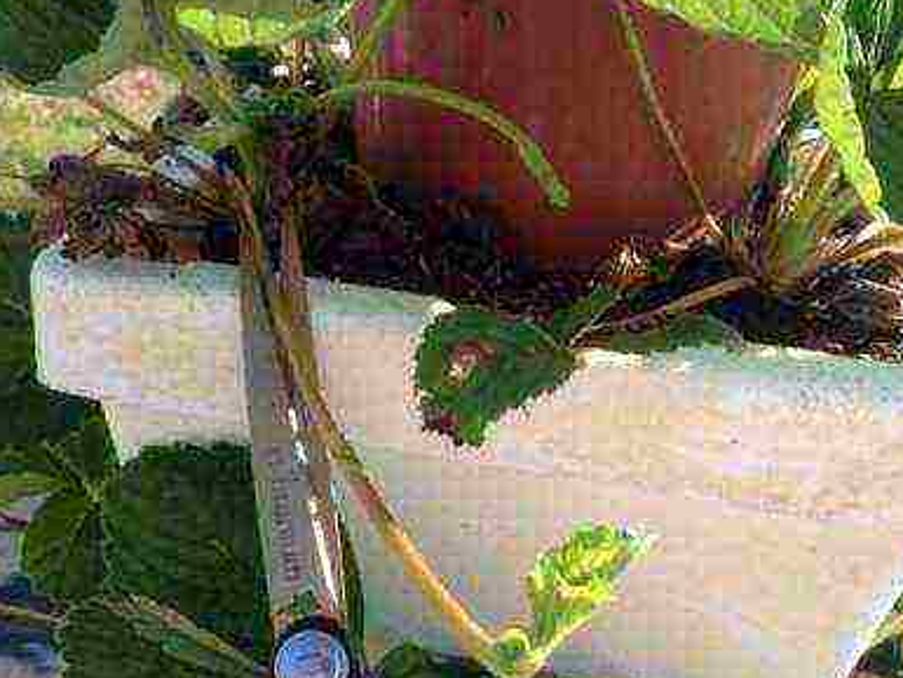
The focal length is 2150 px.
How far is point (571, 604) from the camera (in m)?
0.460
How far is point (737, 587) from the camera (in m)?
0.566
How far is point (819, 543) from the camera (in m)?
0.544
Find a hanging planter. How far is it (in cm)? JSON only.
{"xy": [667, 460], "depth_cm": 53.6}
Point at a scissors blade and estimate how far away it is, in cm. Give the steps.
Location: (284, 477)
Endpoints: (247, 270), (313, 613)
Apparent size = sqrt((313 - 247)^2 + (613 - 270)^2) = 349 px
Actual size: about 8.5 cm
Distance from the camera = focal length * actual size / apparent size = 2150 * 8.5 / 349 = 52.4 cm
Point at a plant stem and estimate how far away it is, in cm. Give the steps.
Location: (348, 451)
Endpoints: (235, 193), (474, 658)
Apparent size = sqrt((474 - 235)^2 + (658 - 193)^2) = 523 px
Actual size: about 12.8 cm
Distance from the camera = focal length * actual size / apparent size = 2150 * 12.8 / 523 = 52.6 cm
